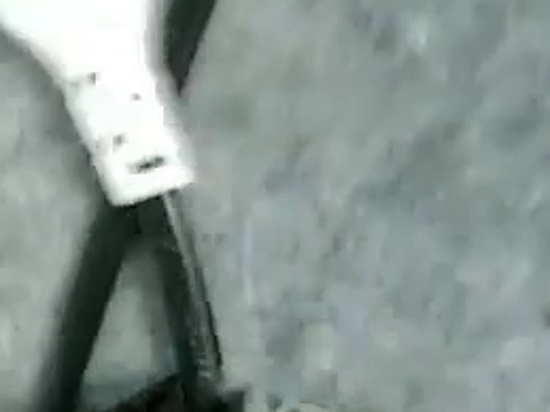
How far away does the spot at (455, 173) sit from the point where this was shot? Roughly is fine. 10 cm
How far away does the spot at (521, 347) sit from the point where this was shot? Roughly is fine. 10 cm
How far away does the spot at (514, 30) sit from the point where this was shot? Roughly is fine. 10 cm
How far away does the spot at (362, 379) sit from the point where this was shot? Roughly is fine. 10 cm
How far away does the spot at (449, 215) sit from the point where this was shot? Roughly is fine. 10 cm
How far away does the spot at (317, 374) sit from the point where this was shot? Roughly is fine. 10 cm
